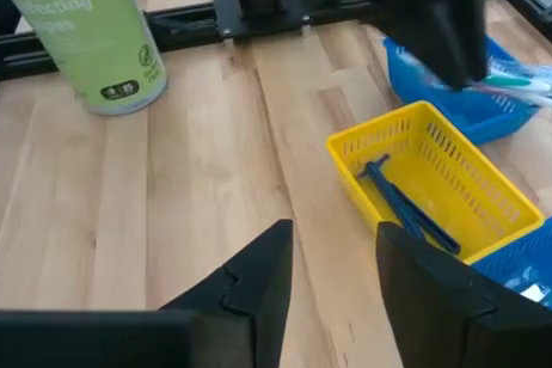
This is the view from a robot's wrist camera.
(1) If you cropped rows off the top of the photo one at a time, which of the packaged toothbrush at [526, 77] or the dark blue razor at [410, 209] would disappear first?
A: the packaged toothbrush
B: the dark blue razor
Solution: A
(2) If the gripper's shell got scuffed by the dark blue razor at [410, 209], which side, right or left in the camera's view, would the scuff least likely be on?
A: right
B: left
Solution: B
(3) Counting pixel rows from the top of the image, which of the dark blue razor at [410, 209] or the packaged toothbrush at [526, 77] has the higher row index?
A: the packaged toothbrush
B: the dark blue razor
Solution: B
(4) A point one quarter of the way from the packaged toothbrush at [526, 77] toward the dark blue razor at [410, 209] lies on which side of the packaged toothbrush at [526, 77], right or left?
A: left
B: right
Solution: A
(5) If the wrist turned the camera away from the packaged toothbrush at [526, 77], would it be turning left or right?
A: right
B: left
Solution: B
